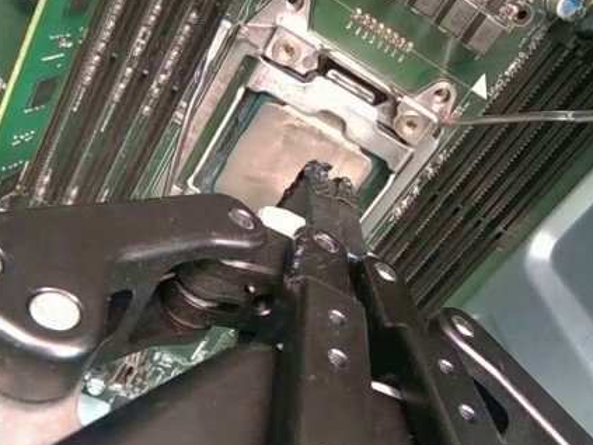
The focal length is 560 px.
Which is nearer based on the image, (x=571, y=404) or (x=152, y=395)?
(x=152, y=395)

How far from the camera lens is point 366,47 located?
0.174 meters

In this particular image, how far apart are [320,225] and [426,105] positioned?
0.238 feet

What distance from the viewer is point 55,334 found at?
65 mm

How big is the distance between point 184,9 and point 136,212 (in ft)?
0.305

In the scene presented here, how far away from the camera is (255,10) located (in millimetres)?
167

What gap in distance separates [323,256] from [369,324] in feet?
0.059

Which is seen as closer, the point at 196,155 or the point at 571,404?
the point at 571,404

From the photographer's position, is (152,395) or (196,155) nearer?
(152,395)

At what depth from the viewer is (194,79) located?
0.176 m

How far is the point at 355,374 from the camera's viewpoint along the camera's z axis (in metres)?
0.080

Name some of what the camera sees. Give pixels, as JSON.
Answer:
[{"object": "thin wire locking lever", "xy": [564, 115]}]

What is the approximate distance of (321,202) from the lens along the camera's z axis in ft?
0.477

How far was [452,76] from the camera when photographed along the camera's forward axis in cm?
18.0

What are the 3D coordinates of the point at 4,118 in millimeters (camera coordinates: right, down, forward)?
(-78, -28, 147)

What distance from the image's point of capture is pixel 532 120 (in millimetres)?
180

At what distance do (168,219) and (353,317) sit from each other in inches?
1.44

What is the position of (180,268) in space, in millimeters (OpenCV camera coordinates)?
(-22, 9, 105)
